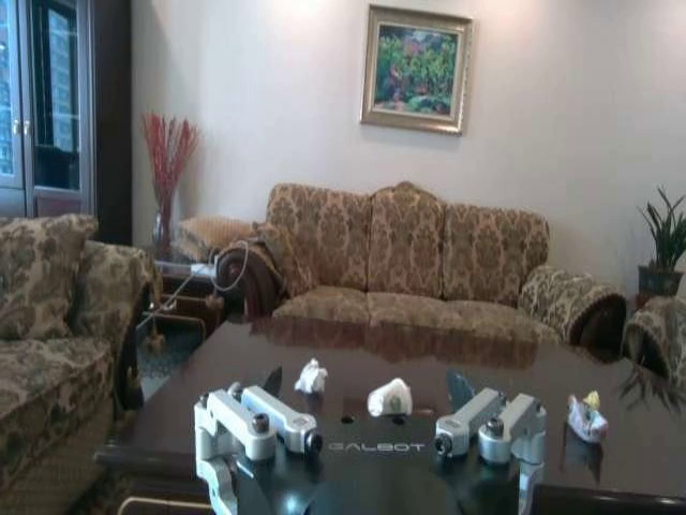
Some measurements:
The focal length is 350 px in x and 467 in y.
[INFO] closer to viewer point (54,400) vs point (242,170): point (54,400)
[INFO] estimated depth of point (560,59): 8.7 feet
[INFO] distant one of point (316,204), point (10,332): point (316,204)
[INFO] point (490,106) distance from lens: 8.8 feet
[INFO] depth reading for point (6,155): 7.7 feet
[INFO] line length point (10,332) to point (6,155): 5.9 feet
